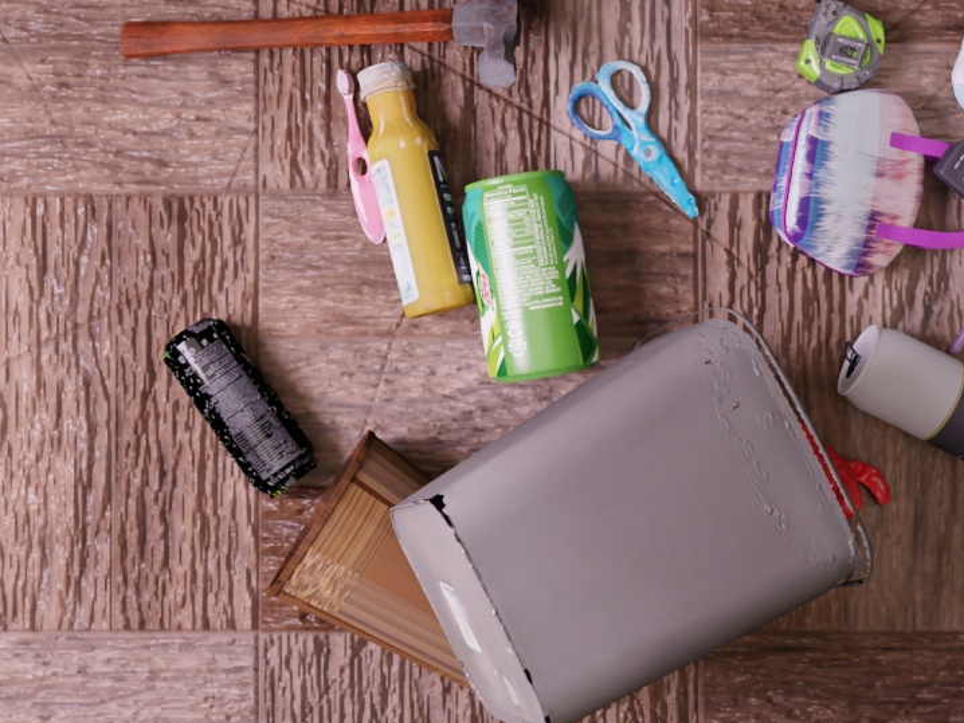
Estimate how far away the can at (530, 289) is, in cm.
89.3
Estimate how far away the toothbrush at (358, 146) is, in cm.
92.9
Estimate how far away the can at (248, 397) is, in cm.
90.7
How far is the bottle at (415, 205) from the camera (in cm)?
90.9
